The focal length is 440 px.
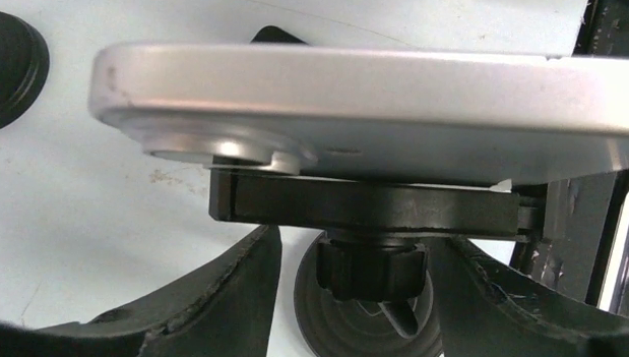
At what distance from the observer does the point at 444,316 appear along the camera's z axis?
0.385 feet

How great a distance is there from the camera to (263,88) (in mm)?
59

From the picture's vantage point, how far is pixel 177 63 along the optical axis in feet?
0.203

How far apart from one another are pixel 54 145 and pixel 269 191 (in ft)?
1.081

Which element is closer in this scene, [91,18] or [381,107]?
[381,107]

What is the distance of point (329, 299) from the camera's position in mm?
291

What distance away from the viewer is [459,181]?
99 mm

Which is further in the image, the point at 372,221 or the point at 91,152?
the point at 91,152

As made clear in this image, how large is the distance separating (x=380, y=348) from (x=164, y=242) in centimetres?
17.4

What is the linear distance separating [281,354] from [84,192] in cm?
19.7

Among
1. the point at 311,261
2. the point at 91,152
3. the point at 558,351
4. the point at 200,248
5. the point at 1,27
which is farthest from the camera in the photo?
the point at 1,27

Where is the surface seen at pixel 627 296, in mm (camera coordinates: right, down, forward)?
(207, 78, 268)

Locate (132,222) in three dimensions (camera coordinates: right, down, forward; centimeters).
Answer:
(-13.5, 3.3, 34.2)

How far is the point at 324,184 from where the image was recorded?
0.107 meters

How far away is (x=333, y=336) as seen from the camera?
28.3 cm

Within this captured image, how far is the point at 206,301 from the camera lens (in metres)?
0.085

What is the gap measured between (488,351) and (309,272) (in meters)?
0.230

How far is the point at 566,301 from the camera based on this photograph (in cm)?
7.7

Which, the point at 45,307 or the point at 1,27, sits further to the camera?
the point at 1,27

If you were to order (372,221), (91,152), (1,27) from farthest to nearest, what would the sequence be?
(1,27) > (91,152) > (372,221)

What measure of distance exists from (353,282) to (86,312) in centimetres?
28.4

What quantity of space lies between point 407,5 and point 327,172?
0.997 ft

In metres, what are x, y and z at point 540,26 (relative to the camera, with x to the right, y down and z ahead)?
(0.184, -0.123, 0.337)
